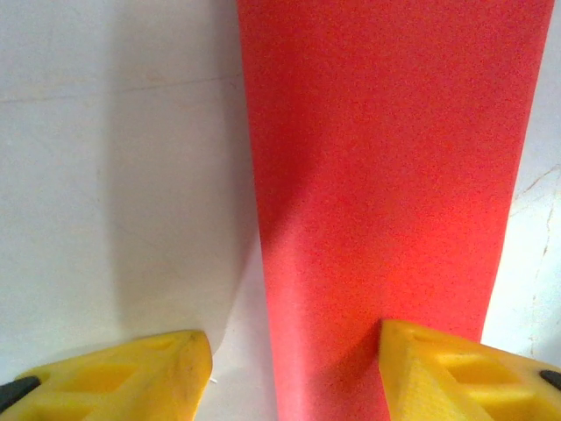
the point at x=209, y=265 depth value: 3.3 inches
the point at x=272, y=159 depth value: 3.0 inches
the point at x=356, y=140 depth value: 3.2 inches
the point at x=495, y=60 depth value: 3.5 inches
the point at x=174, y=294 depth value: 3.3 inches
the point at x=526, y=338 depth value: 6.0 inches
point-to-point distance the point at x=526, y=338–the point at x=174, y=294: 6.2 inches
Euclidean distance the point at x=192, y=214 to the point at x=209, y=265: 0.6 inches
